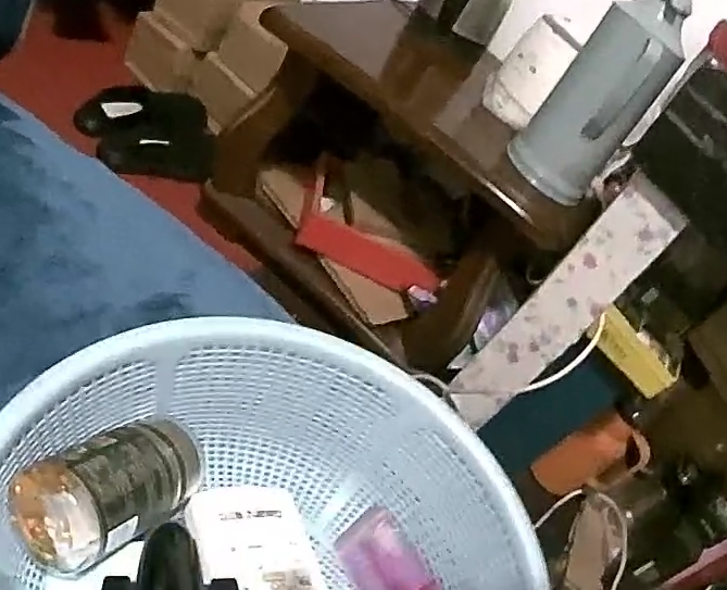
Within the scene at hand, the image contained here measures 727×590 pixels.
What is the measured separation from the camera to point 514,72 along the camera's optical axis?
98.9 centimetres

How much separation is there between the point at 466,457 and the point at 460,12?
3.213ft

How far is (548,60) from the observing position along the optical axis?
938 millimetres

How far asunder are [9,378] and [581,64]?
0.780 metres

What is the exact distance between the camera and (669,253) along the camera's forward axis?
914 millimetres

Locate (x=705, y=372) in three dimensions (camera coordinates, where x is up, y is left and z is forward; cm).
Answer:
(-8.9, -54.7, 95.5)

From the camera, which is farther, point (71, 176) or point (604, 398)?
point (604, 398)

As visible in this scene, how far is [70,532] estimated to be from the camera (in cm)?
21.6

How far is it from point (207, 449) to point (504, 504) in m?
0.147

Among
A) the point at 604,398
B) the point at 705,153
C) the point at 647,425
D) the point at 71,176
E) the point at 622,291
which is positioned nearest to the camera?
the point at 71,176

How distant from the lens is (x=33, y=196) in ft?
1.262

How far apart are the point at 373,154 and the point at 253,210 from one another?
274 mm

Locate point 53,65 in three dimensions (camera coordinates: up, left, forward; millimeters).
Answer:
(547, 652, 1339)

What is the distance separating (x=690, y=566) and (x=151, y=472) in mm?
1044

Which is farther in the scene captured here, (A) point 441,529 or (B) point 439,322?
(B) point 439,322

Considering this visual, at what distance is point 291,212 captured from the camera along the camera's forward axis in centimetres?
115.0

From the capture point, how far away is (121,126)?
1.206m

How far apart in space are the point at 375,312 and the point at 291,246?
0.180 meters

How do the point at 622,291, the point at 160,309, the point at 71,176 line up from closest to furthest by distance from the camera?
the point at 160,309 → the point at 71,176 → the point at 622,291

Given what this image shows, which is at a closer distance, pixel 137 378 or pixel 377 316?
pixel 137 378

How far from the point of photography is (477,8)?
43.22 inches

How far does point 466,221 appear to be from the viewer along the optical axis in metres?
1.157

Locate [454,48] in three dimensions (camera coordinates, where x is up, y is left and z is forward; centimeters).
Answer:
(44.4, -18.4, 115.3)
